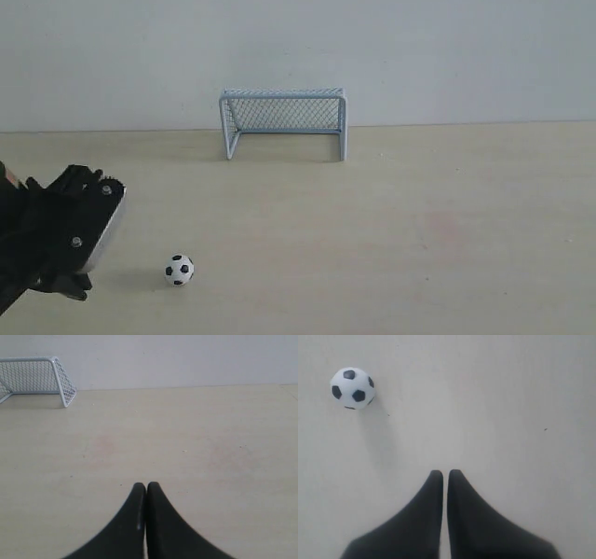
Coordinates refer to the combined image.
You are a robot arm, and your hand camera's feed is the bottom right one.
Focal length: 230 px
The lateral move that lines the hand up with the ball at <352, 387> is seven centimetres left.
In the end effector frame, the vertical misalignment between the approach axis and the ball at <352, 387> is four centimetres up.
